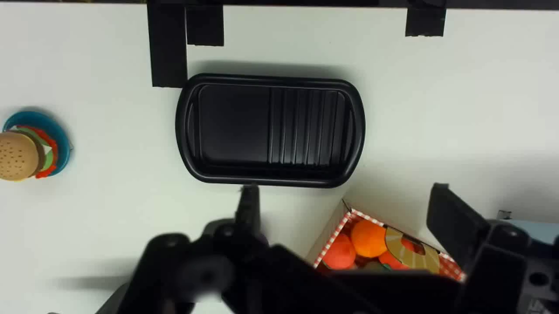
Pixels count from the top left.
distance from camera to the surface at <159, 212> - 51 centimetres
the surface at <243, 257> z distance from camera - 10 centimetres
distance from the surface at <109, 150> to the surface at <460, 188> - 53 centimetres
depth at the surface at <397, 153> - 47 centimetres
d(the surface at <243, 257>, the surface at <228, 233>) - 2 centimetres
